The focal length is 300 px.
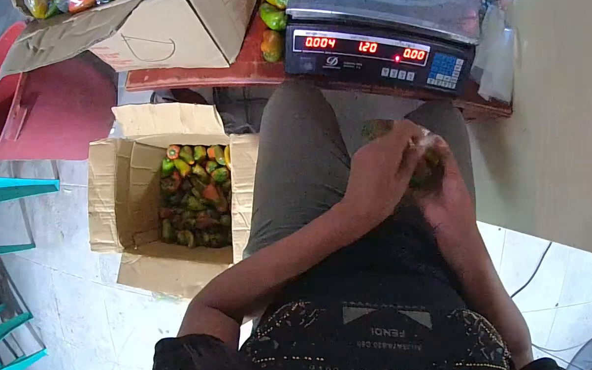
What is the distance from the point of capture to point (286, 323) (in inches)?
9.20

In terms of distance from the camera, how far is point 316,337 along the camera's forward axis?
0.715 feet

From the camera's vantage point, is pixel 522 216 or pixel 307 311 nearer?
pixel 307 311

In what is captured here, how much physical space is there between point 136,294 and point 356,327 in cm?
107.8

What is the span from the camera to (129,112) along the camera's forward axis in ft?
2.067

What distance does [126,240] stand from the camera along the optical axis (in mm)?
742

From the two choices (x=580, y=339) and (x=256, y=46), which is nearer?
(x=256, y=46)

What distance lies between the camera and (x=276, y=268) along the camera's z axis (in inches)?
13.18

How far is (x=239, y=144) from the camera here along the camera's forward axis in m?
0.648

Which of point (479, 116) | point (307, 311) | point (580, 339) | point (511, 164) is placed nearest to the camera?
point (307, 311)

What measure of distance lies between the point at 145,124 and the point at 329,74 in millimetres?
445

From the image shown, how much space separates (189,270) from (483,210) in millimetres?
724

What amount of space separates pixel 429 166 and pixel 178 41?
1.442 feet

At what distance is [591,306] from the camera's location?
0.833m

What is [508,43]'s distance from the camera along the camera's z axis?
49.1 cm

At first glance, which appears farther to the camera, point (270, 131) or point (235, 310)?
point (270, 131)

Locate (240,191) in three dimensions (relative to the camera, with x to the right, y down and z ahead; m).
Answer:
(-0.120, 0.012, 0.652)

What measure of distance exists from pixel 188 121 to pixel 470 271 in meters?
0.605

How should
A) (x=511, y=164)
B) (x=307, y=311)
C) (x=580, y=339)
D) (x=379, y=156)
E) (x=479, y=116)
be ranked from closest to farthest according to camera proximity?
(x=307, y=311) < (x=379, y=156) < (x=511, y=164) < (x=479, y=116) < (x=580, y=339)

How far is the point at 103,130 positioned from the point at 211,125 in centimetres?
72.5

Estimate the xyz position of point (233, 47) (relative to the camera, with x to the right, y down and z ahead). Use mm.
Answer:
(-126, -262, 529)

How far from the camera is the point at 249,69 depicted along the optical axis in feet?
1.842

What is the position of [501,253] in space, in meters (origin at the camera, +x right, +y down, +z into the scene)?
(0.746, 0.244, 0.903)
